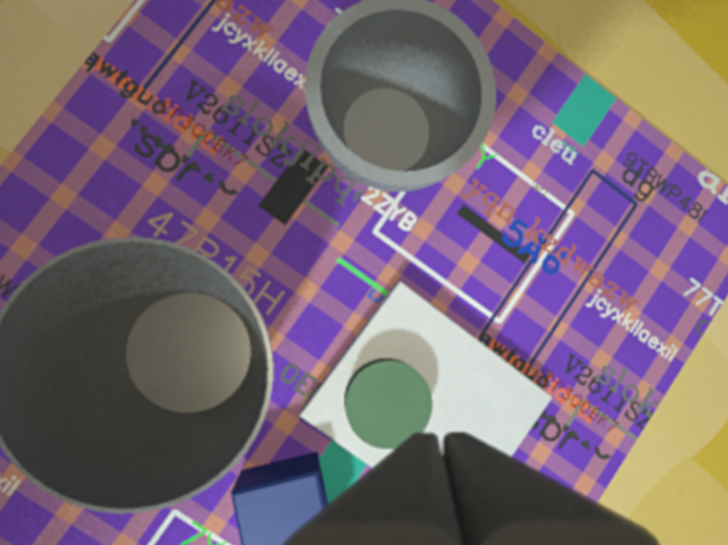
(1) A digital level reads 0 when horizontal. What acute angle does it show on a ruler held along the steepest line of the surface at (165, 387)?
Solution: 0°
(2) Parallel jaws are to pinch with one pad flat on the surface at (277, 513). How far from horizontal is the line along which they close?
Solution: 90°
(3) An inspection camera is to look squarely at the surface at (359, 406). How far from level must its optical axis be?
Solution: 90°
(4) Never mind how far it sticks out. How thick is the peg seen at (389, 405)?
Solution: 31 millimetres
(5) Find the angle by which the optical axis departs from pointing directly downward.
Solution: 5°
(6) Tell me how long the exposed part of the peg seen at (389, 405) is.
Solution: 13 millimetres
